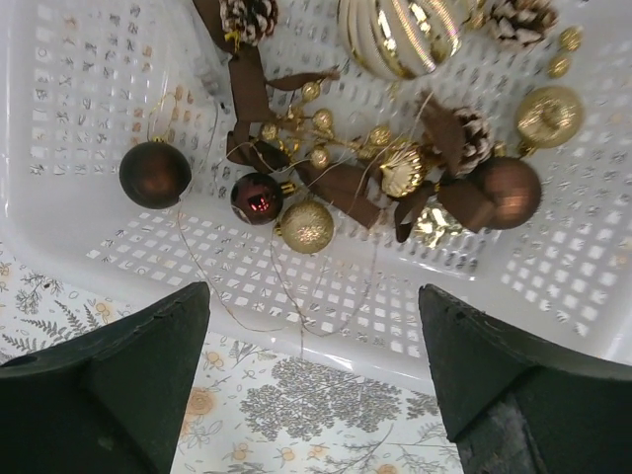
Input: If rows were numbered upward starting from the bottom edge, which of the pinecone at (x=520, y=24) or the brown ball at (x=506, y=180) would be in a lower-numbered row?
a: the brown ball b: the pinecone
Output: a: the brown ball
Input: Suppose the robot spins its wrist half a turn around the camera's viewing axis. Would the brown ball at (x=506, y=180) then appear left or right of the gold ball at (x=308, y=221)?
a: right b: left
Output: b: left
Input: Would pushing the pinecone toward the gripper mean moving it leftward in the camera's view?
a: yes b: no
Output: a: yes
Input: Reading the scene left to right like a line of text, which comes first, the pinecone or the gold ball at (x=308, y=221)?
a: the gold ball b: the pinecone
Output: a: the gold ball
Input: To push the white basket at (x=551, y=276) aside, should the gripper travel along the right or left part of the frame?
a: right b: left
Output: a: right
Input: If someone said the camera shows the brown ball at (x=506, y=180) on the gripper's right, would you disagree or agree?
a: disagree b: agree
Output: b: agree
